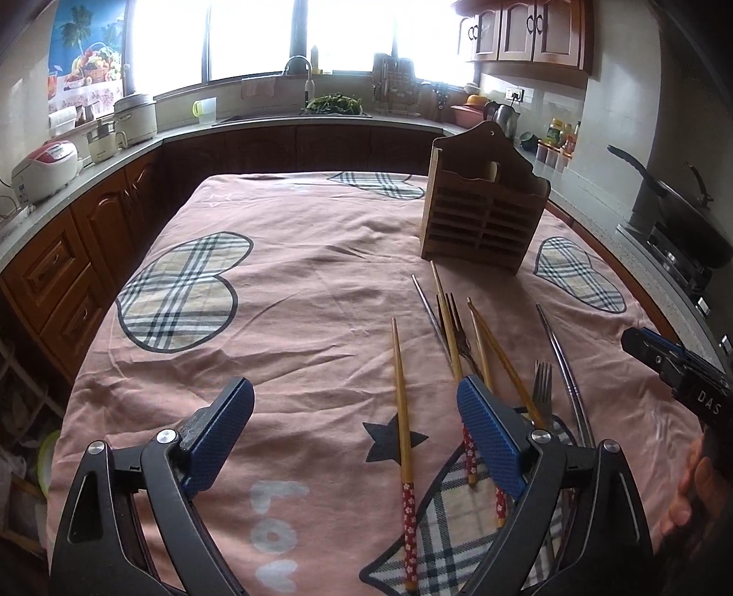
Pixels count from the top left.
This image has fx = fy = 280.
Identify the one closer to the camera: the wooden utensil holder at (484, 201) or the spot at (379, 335).
Options: the wooden utensil holder at (484, 201) | the spot at (379, 335)
the spot at (379, 335)

Would you say the pink tablecloth at (298, 284) or the spot at (449, 525) is farther from the camera?
Options: the spot at (449, 525) | the pink tablecloth at (298, 284)
the pink tablecloth at (298, 284)

How far back from the lens is the spot at (437, 203)?
Options: 606 mm | 1203 mm | 305 mm
305 mm

Of the two, the spot at (202, 340) and the spot at (259, 507), which is closest to the camera?
Options: the spot at (259, 507) | the spot at (202, 340)
the spot at (259, 507)

Estimate depth: the spot at (244, 155).
Options: 673 mm | 2095 mm | 3696 mm | 1188 mm
1188 mm

please estimate depth for the spot at (360, 85)
Options: 1411 mm | 5548 mm | 712 mm | 2798 mm
1411 mm

How far from the wooden utensil holder at (484, 201) is the pink tablecloth at (298, 284)?
Options: 467 mm | 232 mm | 944 mm | 115 mm
232 mm

